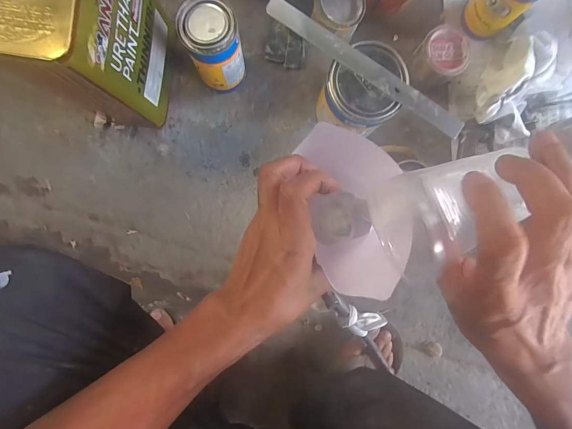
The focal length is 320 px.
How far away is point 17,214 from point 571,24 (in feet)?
3.323

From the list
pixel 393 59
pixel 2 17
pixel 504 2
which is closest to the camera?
pixel 2 17

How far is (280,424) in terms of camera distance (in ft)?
1.895

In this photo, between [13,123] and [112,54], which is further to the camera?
[13,123]

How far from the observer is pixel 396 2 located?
1.670 feet

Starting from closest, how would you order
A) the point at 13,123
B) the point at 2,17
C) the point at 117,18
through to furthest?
the point at 2,17 → the point at 117,18 → the point at 13,123

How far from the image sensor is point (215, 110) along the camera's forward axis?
1.741 ft

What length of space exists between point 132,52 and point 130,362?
0.340m

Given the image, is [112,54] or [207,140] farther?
[207,140]

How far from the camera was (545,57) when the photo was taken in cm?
50.7

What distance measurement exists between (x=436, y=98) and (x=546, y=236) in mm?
461

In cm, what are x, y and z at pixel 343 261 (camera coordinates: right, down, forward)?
(5.0, 4.0, 27.4)

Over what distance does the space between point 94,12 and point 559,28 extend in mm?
710

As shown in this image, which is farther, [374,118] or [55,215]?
[55,215]

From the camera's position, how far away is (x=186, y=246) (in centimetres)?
55.6

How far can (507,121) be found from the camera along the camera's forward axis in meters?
0.510

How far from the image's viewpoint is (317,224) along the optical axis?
0.322m

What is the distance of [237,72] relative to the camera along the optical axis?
1.607 feet

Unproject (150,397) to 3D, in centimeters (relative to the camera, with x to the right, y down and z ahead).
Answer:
(-9.6, 13.1, 23.4)

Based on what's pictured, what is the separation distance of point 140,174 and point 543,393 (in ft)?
1.855

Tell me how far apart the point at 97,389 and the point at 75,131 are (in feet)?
1.486

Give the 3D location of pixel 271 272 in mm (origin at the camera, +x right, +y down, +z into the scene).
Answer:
(-11, 44, 244)

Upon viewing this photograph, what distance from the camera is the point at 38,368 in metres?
0.237
